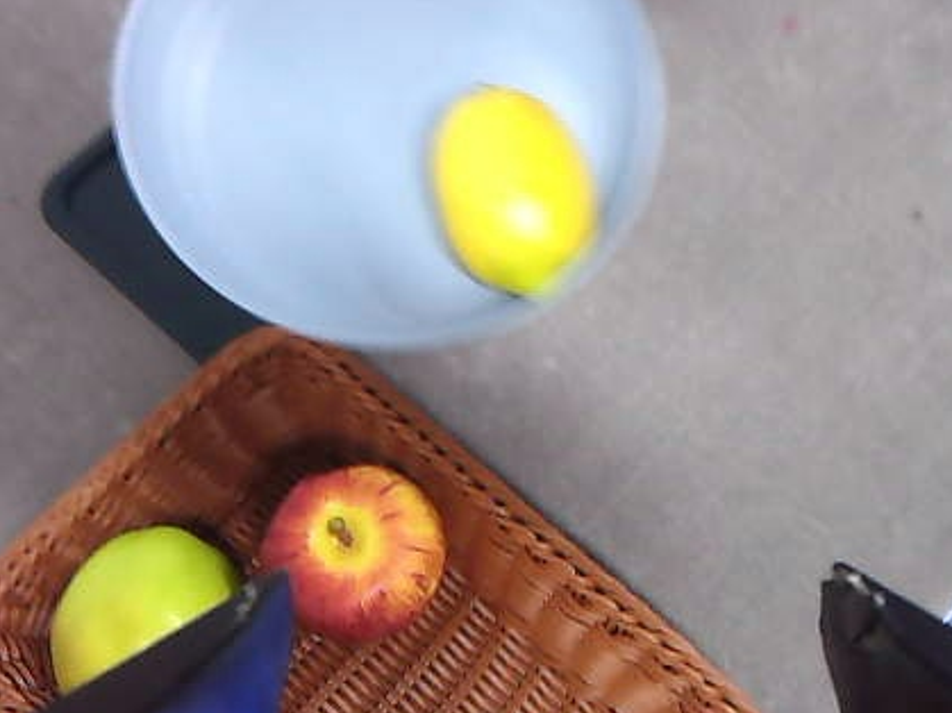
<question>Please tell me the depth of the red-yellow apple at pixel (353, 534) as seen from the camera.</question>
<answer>0.407 m</answer>
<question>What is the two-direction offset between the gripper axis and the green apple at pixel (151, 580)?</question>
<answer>0.160 m left, then 0.138 m down</answer>
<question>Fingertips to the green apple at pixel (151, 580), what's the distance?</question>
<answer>0.319 m</answer>
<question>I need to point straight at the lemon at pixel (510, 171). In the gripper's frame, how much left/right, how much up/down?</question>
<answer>0.016 m left, then 0.023 m up</answer>
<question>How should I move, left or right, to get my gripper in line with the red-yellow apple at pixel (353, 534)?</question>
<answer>left</answer>
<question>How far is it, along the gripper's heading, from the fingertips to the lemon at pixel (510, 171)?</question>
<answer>0.222 m</answer>
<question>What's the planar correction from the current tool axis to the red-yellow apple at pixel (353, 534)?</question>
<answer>0.082 m left, then 0.123 m down</answer>
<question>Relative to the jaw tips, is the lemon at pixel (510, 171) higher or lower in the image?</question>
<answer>higher</answer>
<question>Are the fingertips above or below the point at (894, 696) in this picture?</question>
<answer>above</answer>
